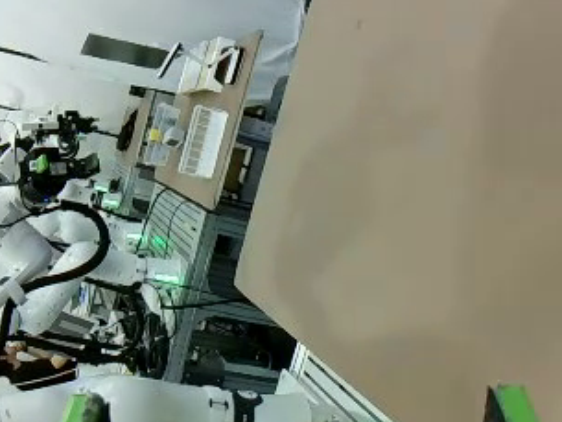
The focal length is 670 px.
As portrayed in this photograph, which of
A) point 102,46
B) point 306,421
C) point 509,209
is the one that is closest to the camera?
point 509,209

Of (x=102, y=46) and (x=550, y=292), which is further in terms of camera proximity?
(x=102, y=46)

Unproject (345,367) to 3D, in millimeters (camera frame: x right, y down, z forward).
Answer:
(82, 197, 823)

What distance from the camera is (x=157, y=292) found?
2.38 meters

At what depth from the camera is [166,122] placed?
3.16 m

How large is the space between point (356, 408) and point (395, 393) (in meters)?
0.34

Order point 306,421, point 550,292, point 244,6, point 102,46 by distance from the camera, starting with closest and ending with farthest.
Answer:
point 550,292
point 306,421
point 102,46
point 244,6

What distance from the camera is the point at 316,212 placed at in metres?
1.02

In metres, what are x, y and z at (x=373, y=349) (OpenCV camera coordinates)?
(0.110, 0.164, 0.776)

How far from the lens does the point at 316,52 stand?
3.836 ft

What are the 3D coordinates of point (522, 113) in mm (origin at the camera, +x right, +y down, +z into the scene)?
(240, -98, 630)

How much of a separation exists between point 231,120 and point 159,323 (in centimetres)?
86.9

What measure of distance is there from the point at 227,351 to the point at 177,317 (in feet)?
1.81

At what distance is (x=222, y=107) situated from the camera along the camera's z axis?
92.76 inches

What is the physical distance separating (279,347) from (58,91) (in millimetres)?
2272

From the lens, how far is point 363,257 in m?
0.85

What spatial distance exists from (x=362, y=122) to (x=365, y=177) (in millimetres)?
95

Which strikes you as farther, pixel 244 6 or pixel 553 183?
pixel 244 6

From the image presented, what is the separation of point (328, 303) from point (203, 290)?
1.38m

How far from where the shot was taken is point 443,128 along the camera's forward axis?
75.2 centimetres

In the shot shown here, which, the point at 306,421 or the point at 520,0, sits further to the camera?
the point at 306,421

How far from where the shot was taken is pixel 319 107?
3.600 ft

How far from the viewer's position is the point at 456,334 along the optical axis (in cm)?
64.4
